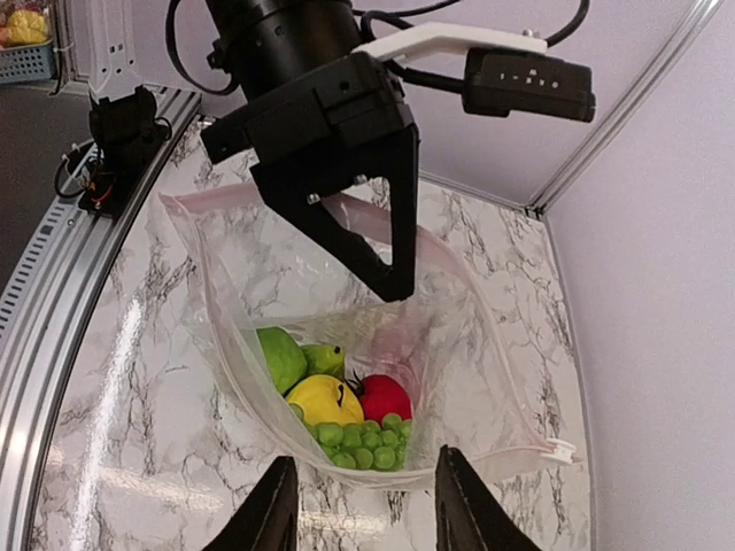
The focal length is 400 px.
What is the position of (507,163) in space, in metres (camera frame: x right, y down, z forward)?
(0.297, -0.217, 0.732)

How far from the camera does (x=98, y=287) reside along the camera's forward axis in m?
0.41

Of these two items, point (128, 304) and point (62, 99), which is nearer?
point (128, 304)

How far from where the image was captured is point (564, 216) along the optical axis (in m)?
0.73

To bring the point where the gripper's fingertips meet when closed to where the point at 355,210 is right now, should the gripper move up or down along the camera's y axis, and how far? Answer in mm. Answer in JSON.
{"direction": "up", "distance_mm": 80}

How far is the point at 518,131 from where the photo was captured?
66.9 cm

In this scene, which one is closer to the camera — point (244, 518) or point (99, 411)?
point (244, 518)

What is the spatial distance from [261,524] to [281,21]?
15.5cm

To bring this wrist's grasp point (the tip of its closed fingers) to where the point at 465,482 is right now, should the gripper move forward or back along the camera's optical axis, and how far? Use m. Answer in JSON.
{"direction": "back", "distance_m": 0.017}

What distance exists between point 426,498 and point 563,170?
2.174 feet

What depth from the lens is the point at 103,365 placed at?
36.8cm

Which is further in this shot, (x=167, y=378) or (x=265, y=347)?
(x=167, y=378)

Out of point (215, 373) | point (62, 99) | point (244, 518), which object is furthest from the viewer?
point (62, 99)

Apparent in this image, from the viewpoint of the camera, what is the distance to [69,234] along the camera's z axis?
42.9 centimetres

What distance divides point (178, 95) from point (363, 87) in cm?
68.0

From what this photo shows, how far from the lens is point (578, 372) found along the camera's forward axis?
0.58m

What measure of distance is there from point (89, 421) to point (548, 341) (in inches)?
25.31

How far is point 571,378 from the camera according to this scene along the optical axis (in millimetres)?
557

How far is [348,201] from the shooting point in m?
0.17

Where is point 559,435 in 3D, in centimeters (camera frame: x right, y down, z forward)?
(29.6, 23.9, 49.4)

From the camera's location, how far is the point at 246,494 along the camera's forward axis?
13.78 inches

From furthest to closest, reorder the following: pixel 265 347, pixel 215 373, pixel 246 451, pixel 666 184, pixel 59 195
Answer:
pixel 666 184, pixel 59 195, pixel 215 373, pixel 246 451, pixel 265 347

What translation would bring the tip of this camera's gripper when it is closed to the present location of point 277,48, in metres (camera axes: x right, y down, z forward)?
(-0.031, -0.135, 0.035)

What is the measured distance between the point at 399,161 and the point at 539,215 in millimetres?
752

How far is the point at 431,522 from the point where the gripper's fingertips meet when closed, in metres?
0.38

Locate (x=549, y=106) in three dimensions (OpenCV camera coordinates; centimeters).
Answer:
(7.2, -6.2, 12.7)

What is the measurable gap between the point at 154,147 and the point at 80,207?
151mm
